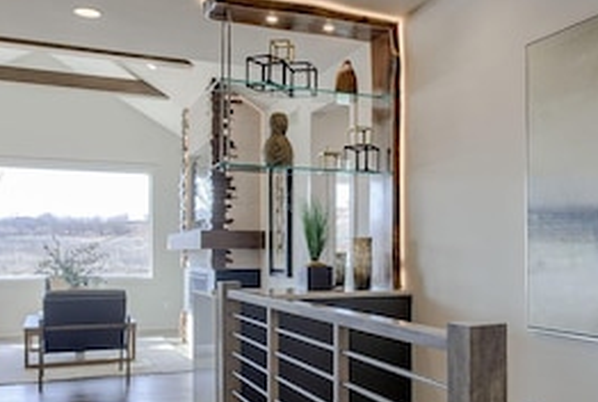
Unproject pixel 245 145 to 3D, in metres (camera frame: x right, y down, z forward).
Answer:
(-0.53, -0.58, 7.58)

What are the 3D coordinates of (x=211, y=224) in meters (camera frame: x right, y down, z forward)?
(-0.92, 0.29, 7.71)

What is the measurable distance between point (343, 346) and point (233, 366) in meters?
1.57

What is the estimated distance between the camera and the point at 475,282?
10.4 ft

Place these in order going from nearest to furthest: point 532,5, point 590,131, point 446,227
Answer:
point 590,131 → point 532,5 → point 446,227

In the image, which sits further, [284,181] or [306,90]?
[284,181]

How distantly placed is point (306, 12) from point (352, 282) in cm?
152

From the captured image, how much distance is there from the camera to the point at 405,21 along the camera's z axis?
396 cm

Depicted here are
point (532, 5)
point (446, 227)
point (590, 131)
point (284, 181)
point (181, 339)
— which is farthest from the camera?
point (181, 339)

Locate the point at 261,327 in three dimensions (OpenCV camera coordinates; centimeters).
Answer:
(-17, 62, 331)

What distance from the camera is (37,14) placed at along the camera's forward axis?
4.16m

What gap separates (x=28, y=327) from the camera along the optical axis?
6.86 meters

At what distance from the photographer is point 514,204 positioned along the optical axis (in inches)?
113

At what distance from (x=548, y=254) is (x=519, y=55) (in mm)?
901

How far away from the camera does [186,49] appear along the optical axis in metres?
4.70

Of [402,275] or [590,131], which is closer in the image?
[590,131]

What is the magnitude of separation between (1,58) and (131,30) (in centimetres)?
545

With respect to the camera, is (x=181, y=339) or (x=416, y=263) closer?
(x=416, y=263)

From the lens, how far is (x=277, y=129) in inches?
164

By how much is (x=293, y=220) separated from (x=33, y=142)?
15.5 ft

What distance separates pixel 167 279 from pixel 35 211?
1.96 metres

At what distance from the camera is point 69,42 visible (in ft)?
15.4

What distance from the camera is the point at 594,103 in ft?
7.79
